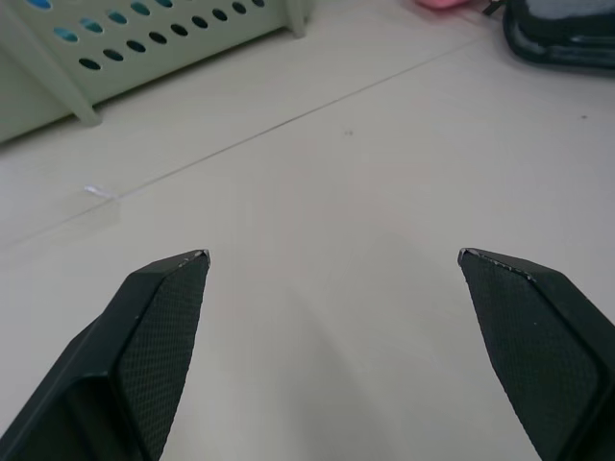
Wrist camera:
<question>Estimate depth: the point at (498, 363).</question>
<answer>about 3.3 inches</answer>
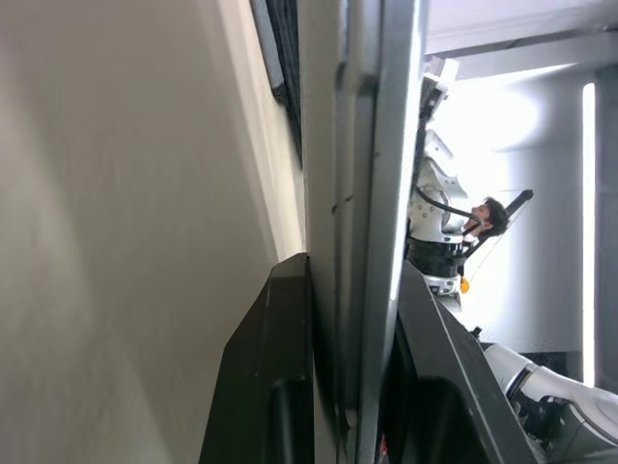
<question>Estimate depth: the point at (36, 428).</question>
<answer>about 2.4 inches</answer>
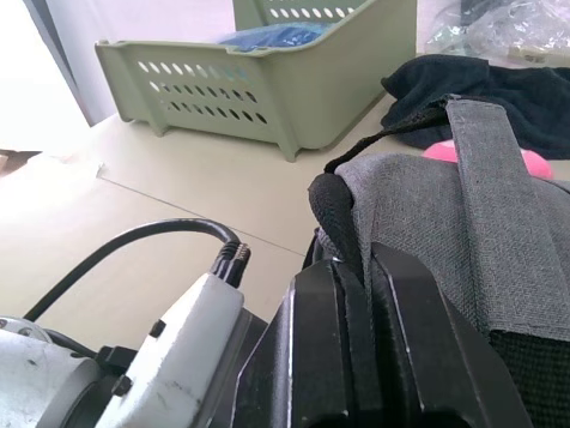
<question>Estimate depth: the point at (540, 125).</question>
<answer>about 16.0 inches</answer>
